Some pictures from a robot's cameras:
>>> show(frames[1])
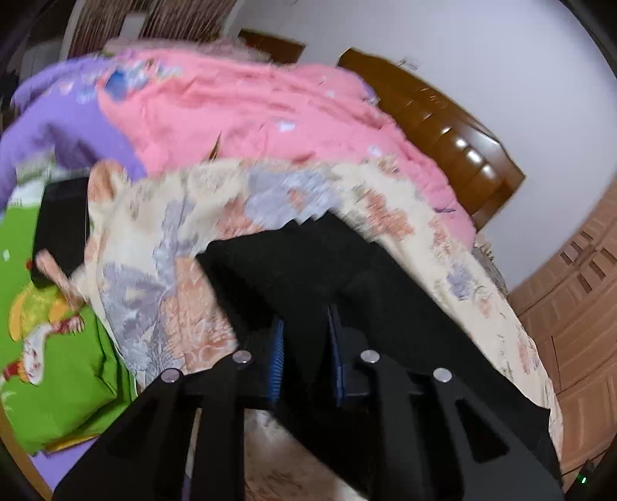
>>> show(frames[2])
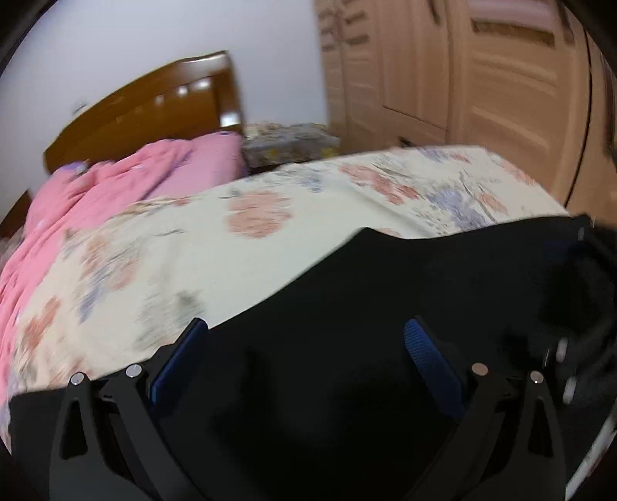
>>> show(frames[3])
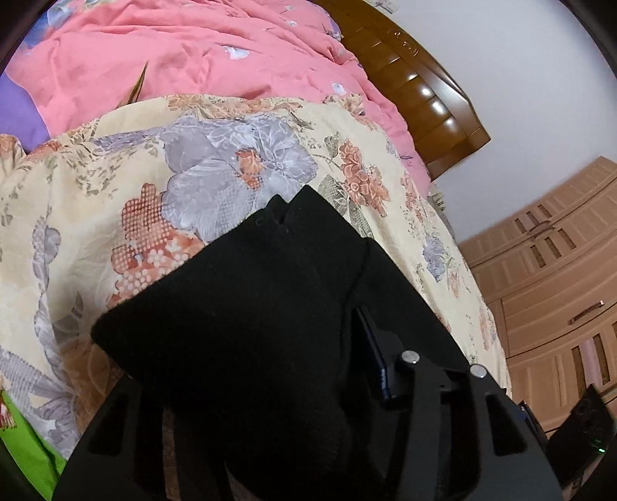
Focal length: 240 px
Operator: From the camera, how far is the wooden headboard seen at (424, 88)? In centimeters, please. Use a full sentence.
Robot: The estimated depth of the wooden headboard seen at (424, 88) from the camera is 112.2 centimeters.
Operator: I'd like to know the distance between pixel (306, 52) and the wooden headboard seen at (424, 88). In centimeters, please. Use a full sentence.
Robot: Measured in 3D, the distance from pixel (306, 52) to the wooden headboard seen at (424, 88) is 103.5 centimeters.
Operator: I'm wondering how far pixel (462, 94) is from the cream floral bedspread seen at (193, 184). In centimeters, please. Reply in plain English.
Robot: Straight-line distance, the cream floral bedspread seen at (193, 184) to pixel (462, 94): 178.8 centimeters.
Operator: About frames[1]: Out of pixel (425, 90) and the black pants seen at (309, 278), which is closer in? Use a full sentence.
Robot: Of pixel (425, 90) and the black pants seen at (309, 278), the one in front from the camera's view is the black pants seen at (309, 278).
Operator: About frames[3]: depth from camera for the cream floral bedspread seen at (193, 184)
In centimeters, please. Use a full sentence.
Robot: The estimated depth of the cream floral bedspread seen at (193, 184) from the camera is 9.8 centimeters.
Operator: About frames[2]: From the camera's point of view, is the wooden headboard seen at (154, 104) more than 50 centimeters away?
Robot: yes
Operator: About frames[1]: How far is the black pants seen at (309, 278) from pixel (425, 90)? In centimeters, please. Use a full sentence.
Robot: The distance of the black pants seen at (309, 278) from pixel (425, 90) is about 186.4 centimeters.
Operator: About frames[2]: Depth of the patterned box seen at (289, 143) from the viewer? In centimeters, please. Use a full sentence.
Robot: Measured from the camera, the patterned box seen at (289, 143) is 122.8 centimeters away.
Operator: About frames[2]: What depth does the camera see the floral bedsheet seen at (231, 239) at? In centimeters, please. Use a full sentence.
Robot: Along the camera's viewing axis, the floral bedsheet seen at (231, 239) is 26.8 centimeters out.
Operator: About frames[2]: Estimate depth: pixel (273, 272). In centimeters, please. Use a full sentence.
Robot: Pixel (273, 272) appears at a camera distance of 22.4 centimeters.
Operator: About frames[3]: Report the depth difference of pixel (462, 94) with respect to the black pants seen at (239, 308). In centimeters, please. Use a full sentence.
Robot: Compared with the black pants seen at (239, 308), pixel (462, 94) is farther from the lens by 97.3 centimeters.
